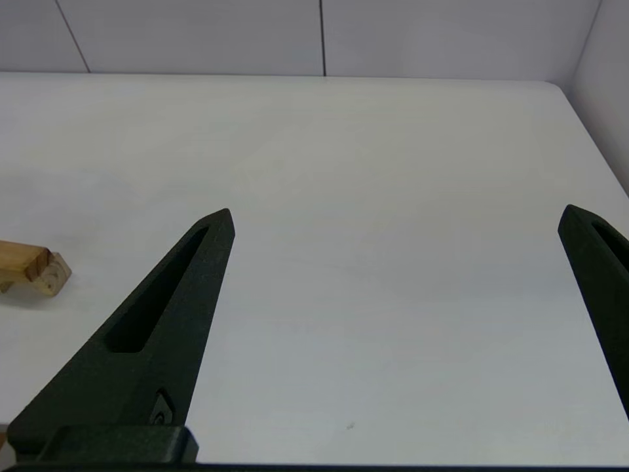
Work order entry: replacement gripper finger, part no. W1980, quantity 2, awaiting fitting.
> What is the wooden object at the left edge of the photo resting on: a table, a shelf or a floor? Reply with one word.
Table
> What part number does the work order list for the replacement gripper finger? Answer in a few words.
Part no. W1980
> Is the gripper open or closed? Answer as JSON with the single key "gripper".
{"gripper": "open"}
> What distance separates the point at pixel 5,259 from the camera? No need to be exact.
39 cm.
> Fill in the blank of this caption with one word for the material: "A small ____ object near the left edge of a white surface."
Wooden
